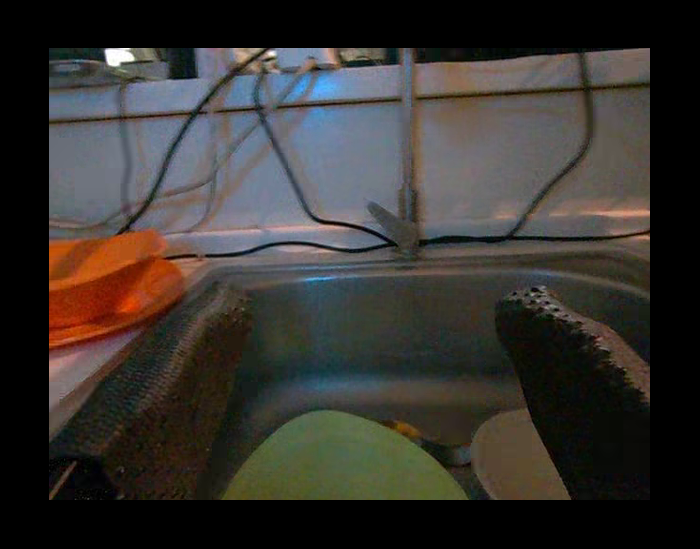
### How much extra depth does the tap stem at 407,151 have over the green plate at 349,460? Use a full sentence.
The depth gap between the green plate at 349,460 and the farther tap stem at 407,151 is 6.2cm.

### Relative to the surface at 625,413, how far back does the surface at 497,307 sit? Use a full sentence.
In this image, the surface at 497,307 is behind the surface at 625,413 by roughly 3.8cm.

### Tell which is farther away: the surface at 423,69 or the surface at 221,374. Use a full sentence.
Between the surface at 423,69 and the surface at 221,374, the more distant from the lens is the surface at 423,69.

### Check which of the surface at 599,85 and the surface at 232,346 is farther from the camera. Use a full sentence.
As for the surface at 599,85 and the surface at 232,346, the farther away is the surface at 599,85.

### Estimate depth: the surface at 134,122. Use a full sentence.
In camera coordinates, the surface at 134,122 has a depth of 49.1cm.

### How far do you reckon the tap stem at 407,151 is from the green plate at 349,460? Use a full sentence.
The distance from the tap stem at 407,151 to the green plate at 349,460 is 35.6cm.

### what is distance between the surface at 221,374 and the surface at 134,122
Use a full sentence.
Taking depth into account, the surface at 221,374 and the surface at 134,122 are 52.8cm apart.

